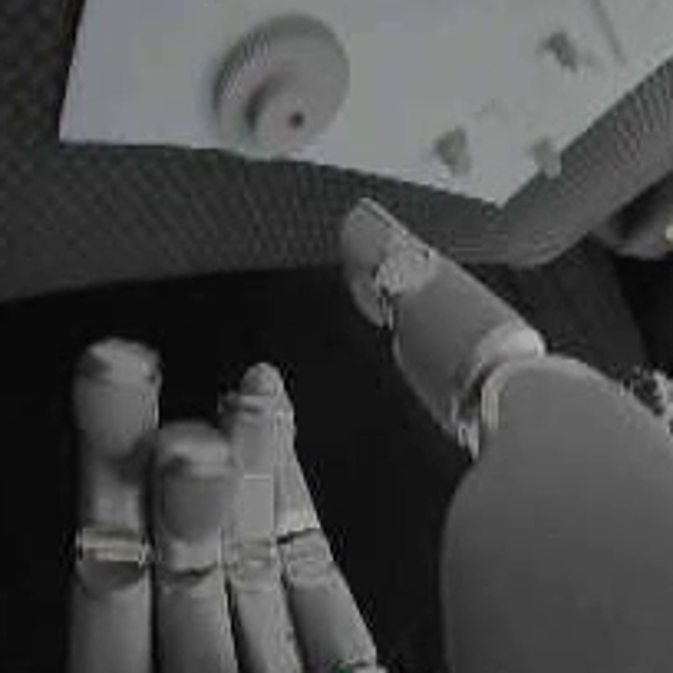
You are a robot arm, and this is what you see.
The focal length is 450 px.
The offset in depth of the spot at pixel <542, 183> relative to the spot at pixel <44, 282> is 0.230 metres.
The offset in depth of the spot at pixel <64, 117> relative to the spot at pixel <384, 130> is -0.107 metres.
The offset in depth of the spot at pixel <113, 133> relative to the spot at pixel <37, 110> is 0.024 metres.
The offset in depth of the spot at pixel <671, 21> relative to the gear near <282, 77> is 0.069 metres.
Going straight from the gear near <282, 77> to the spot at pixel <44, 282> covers 0.151 metres.
